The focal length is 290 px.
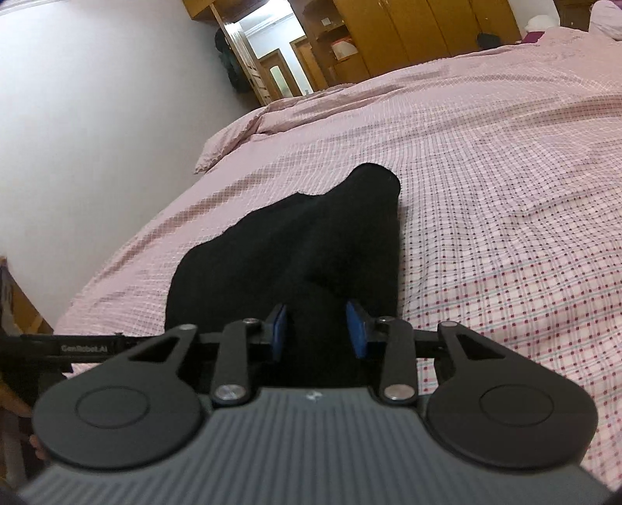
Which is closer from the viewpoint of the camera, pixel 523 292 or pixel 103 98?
pixel 523 292

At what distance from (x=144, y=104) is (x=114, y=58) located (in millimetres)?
503

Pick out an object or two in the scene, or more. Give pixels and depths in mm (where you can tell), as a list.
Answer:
- black garment (303, 241)
- bedspread (505, 194): 191 mm
- white wall (97, 116): 1383 mm

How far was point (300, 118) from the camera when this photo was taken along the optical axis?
3.160 ft

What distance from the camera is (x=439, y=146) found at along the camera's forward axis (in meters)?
0.304

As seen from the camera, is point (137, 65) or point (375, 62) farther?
point (375, 62)

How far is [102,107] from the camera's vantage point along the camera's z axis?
1.407 metres

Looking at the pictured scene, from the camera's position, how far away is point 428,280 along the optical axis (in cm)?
16.8

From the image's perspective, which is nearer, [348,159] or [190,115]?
[348,159]

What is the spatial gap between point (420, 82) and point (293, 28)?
316.0 centimetres

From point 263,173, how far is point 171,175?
5.988 feet

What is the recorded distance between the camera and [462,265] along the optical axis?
0.537ft

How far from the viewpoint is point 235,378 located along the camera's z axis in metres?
0.063

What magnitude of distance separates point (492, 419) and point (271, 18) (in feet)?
13.425

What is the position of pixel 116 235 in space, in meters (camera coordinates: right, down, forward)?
(-1.288, -0.062, 1.530)

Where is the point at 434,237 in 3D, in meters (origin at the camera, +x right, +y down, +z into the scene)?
(0.085, -0.006, 0.195)

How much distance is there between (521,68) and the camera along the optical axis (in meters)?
0.491

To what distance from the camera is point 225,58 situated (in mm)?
2680
